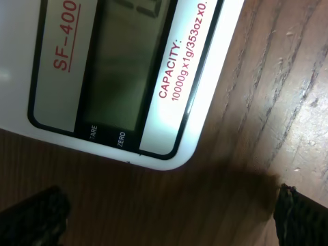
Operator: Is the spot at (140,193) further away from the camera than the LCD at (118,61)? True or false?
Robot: true
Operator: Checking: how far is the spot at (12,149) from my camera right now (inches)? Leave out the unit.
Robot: 4.4
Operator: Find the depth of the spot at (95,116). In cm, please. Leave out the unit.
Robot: 8.1
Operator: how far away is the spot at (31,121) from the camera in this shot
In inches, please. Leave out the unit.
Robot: 3.2
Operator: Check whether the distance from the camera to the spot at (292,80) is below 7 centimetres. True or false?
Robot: false
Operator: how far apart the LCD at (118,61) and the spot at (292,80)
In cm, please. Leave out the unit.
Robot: 6.8
